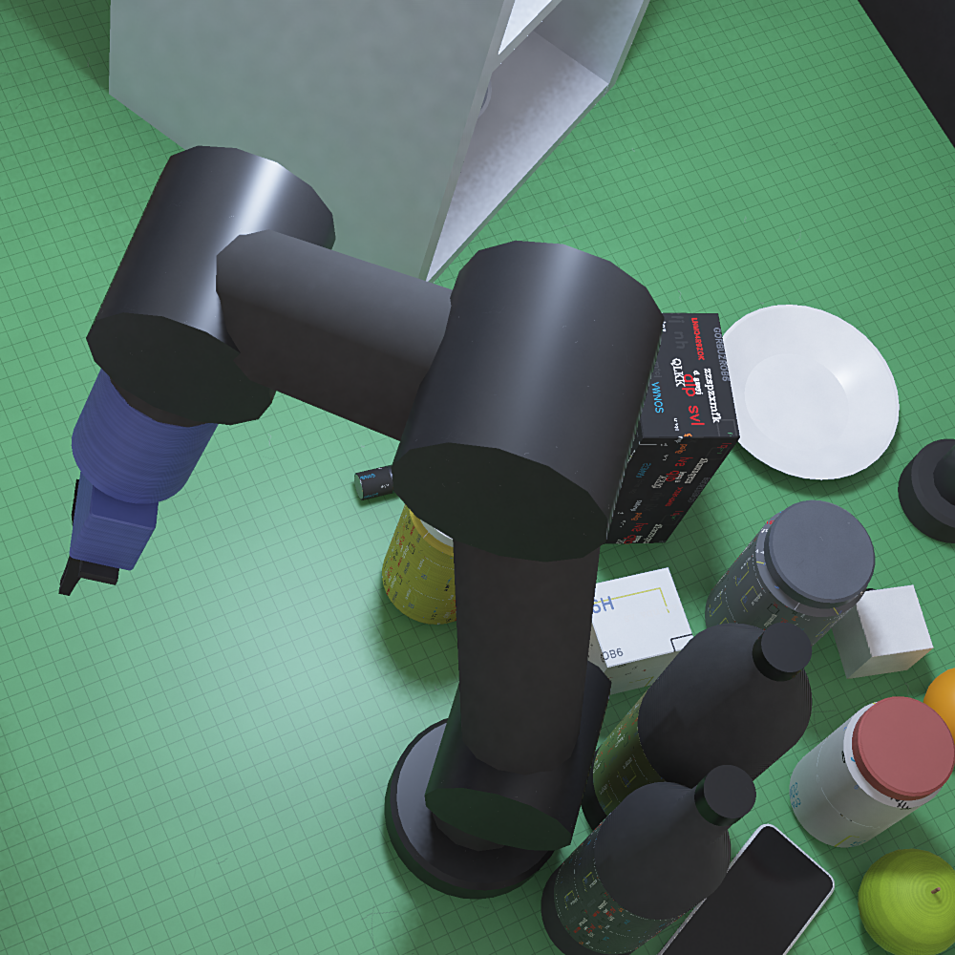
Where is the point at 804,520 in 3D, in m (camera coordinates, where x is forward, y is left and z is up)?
(1.270, -0.225, -0.030)

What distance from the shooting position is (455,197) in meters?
1.482

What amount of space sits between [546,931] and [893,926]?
0.236 meters

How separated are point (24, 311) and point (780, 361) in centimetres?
59.6

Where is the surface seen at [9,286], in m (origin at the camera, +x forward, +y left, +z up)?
(1.392, 0.354, 0.144)

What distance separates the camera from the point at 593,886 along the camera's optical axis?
114.3 cm

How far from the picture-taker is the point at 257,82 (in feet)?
4.401

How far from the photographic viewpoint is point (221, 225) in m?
0.874

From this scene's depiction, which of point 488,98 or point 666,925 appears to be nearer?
point 666,925

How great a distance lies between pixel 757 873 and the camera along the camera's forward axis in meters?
1.299

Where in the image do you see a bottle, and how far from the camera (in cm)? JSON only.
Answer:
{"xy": [646, 864], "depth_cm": 107.8}

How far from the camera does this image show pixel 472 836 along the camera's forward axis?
1214 millimetres

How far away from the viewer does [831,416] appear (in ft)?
4.849

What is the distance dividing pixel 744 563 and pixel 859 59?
0.580 meters

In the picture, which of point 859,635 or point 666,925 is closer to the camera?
point 666,925

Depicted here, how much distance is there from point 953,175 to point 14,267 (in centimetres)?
80.4

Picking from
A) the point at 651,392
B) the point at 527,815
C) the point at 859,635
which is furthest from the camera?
the point at 859,635

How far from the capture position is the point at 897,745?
1.223 metres
